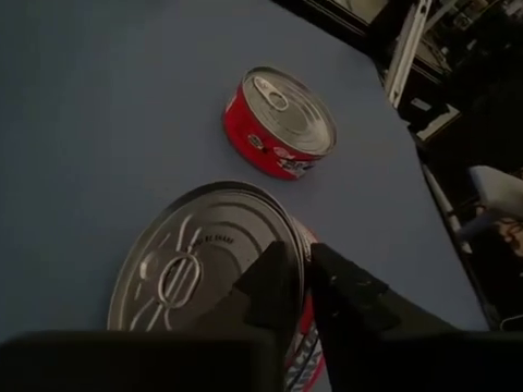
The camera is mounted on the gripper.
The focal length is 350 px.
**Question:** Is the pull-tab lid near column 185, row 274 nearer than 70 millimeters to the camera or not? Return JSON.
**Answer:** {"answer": false}

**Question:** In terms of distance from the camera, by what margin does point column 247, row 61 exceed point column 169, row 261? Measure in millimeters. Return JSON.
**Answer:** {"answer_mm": 195}

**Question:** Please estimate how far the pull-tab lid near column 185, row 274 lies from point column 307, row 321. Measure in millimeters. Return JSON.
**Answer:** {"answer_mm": 47}

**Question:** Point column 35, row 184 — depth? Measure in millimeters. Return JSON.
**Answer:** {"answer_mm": 165}

